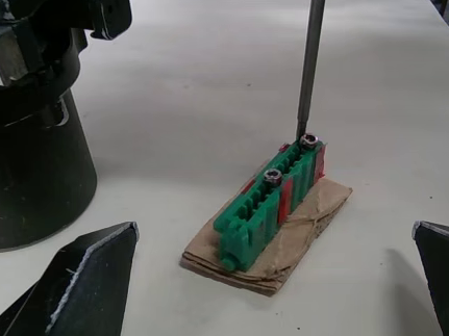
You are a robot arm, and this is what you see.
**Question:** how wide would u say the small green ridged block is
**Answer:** 1.4 centimetres

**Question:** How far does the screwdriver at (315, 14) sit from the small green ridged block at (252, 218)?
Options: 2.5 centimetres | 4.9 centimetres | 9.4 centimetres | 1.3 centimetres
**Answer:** 4.9 centimetres

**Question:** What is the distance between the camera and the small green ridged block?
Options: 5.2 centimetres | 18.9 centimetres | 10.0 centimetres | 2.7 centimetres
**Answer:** 10.0 centimetres

